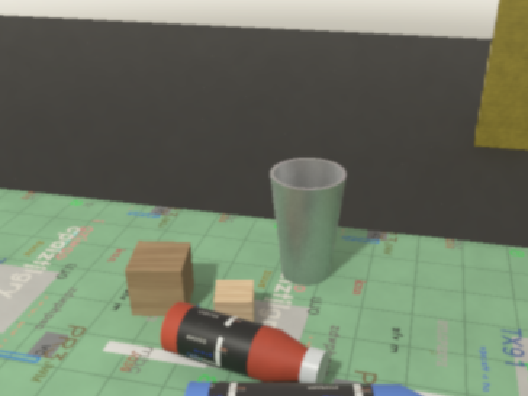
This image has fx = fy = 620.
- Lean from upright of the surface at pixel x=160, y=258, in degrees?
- 90 deg
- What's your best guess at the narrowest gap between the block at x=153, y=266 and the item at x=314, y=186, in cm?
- 8.4 cm
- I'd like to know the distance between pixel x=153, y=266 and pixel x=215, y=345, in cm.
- 10.9 cm
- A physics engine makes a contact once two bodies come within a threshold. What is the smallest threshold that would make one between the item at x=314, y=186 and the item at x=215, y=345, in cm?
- 10.4 cm
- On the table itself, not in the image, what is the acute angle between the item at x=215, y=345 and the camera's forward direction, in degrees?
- 65 deg
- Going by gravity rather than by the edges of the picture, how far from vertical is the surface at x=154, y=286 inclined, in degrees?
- 0 deg
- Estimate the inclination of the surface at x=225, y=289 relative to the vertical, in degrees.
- 90 deg
